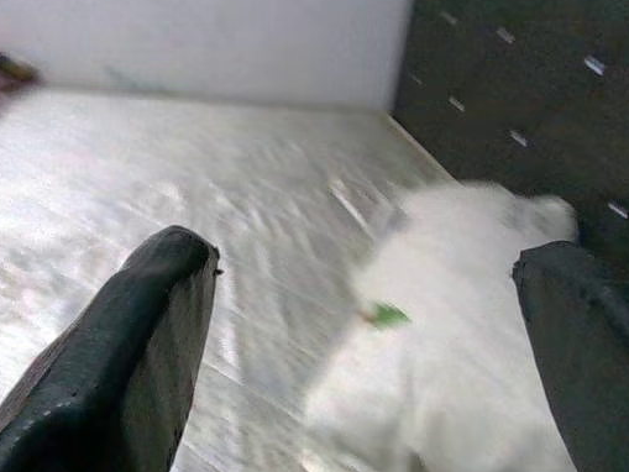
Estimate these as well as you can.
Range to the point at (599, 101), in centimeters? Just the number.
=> 79.8
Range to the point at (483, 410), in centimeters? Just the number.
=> 44.2
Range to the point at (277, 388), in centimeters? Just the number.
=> 58.8
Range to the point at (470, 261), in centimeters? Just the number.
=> 58.7
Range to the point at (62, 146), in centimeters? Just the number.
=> 106.3
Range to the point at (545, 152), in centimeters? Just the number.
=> 91.2
